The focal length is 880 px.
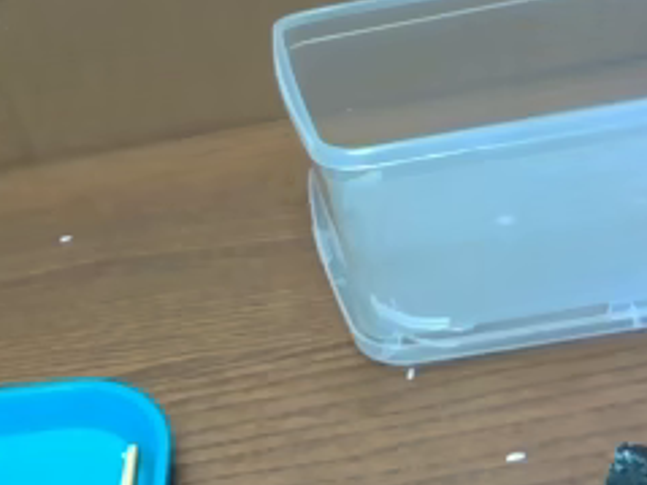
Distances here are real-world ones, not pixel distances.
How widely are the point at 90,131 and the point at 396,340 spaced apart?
32.2 centimetres

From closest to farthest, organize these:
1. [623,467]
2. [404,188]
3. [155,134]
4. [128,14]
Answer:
[623,467] → [404,188] → [128,14] → [155,134]

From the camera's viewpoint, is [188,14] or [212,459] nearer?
[212,459]

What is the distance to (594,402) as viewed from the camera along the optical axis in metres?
0.362

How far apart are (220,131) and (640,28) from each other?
0.907ft

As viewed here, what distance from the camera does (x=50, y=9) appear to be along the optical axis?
22.22 inches

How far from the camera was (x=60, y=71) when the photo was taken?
59.0cm

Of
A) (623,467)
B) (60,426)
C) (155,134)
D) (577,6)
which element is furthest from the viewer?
(155,134)

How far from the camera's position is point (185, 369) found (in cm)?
40.5

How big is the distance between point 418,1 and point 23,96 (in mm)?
290

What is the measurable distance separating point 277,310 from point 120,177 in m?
0.202

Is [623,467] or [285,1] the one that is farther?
[285,1]

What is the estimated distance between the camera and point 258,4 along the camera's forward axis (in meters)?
0.582

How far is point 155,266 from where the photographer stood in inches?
19.03

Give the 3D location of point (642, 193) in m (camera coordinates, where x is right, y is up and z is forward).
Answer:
(0.120, 0.020, 0.362)

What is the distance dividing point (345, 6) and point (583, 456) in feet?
0.832

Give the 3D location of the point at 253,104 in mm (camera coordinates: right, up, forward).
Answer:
(-51, 99, 622)

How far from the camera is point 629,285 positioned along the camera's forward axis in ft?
1.278

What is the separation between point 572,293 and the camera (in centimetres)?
38.9

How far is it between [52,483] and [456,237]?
189 millimetres

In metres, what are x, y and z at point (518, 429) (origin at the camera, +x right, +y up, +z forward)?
(0.071, -0.069, 0.355)

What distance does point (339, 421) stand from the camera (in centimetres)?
36.8

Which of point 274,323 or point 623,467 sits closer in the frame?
point 623,467
